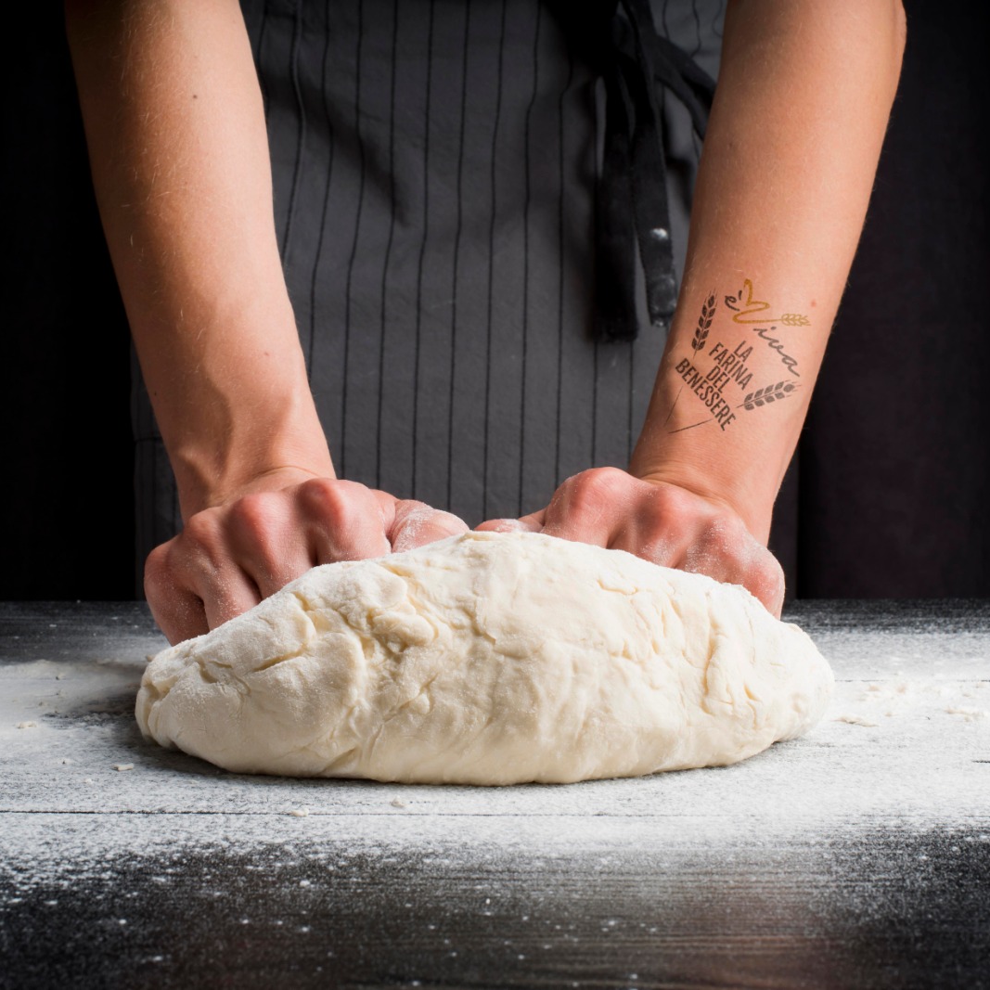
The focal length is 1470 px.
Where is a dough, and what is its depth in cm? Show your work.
Pixel: (486, 670)
Opposite edges: (142, 687), (825, 663)
Size in the image = sqrt((825 - 142)^2 + (687 - 663)^2) = 683 px
Actual size: about 28.5 cm
Distance = focal length * actual size / size in the image = 1470 * 28.5 / 683 = 61.3 cm
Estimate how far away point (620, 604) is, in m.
0.633
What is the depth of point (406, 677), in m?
0.606
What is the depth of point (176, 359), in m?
0.910
